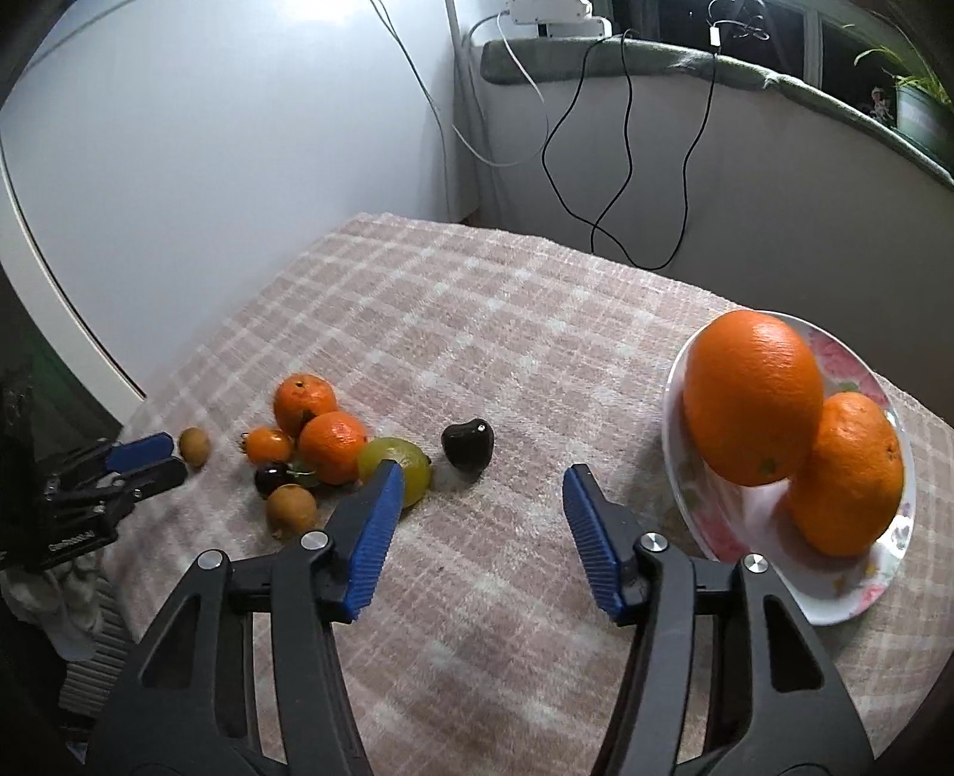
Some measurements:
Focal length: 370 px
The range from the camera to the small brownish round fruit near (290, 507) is 15 cm.
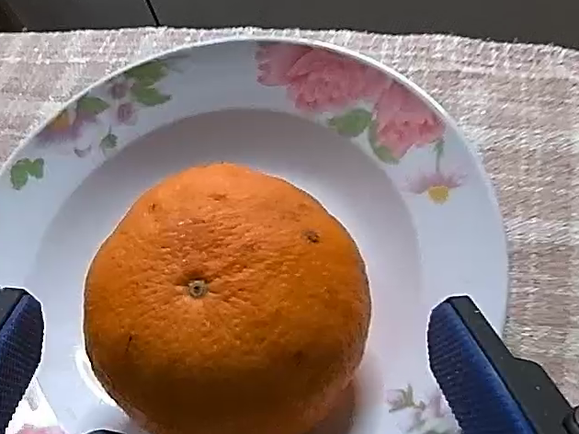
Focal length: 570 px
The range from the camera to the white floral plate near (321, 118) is 20 cm.
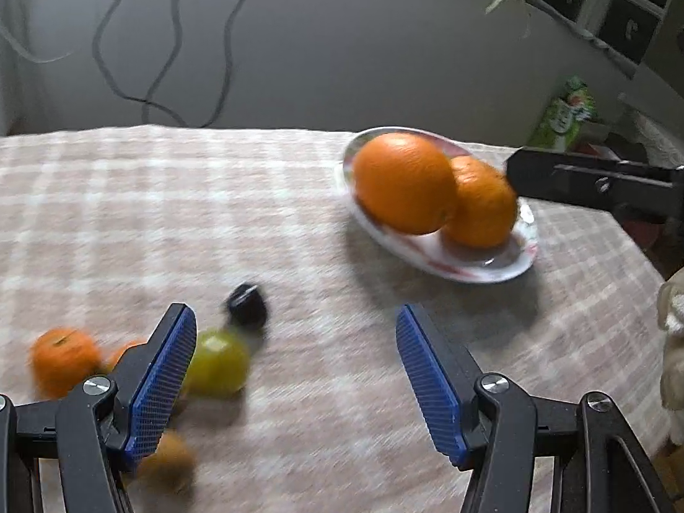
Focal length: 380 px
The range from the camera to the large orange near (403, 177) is 23 cm.
